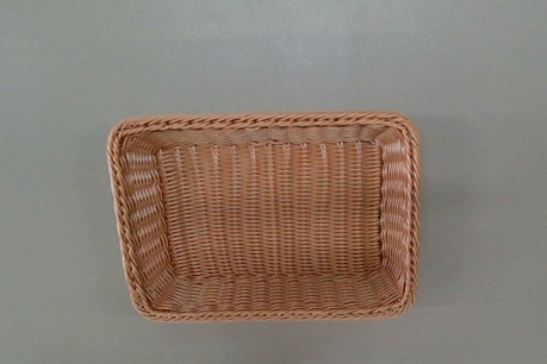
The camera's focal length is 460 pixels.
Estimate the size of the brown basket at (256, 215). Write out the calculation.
Physical size ~ 34.1 cm
Opposite edges: (118, 220), (418, 214)
Apparent size = sqrt((418 - 118)**2 + (220 - 214)**2) = 300 px
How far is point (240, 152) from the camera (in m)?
0.563
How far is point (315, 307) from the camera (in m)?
0.554
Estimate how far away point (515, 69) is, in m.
0.536
